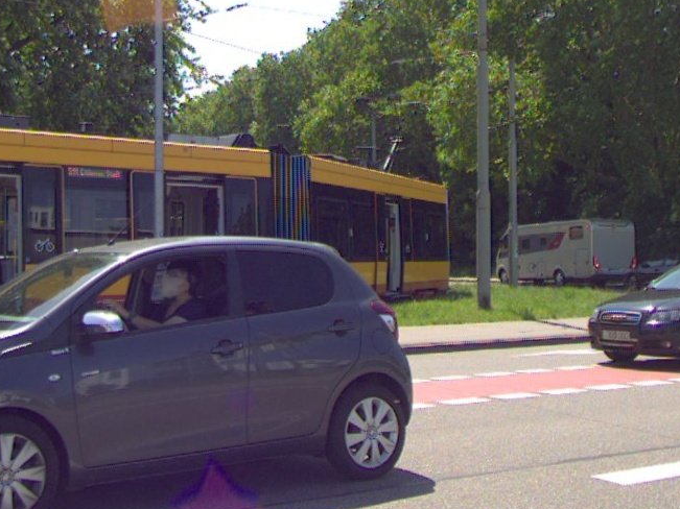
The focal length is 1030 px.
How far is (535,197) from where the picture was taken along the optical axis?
59466 millimetres

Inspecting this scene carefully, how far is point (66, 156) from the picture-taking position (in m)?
16.9

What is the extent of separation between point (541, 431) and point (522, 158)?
127 ft

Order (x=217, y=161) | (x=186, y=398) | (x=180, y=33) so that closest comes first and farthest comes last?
(x=186, y=398), (x=217, y=161), (x=180, y=33)

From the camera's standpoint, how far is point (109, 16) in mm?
36604

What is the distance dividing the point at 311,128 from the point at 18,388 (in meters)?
67.2

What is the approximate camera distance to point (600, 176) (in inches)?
2090

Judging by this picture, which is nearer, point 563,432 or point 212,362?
point 212,362

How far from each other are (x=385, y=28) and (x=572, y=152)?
2263cm

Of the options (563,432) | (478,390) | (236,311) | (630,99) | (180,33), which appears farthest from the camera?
(630,99)

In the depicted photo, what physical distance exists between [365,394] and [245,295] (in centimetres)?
96

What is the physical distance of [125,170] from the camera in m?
17.6

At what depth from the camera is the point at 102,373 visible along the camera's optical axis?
5341 mm

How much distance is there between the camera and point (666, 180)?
4860 centimetres

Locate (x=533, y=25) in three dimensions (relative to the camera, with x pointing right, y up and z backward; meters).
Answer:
(8.65, 10.07, -48.02)

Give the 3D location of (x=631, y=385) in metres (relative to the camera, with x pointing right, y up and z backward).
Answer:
(2.85, -1.25, -10.70)

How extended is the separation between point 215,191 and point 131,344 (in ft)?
45.0

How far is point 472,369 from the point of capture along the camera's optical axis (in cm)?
1232

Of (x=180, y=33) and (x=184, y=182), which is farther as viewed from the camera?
(x=180, y=33)

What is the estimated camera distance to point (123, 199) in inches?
685

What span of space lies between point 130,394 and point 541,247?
42838 mm

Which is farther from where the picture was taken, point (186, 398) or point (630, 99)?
point (630, 99)

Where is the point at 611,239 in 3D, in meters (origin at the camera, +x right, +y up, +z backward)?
(11.23, 0.64, -44.91)
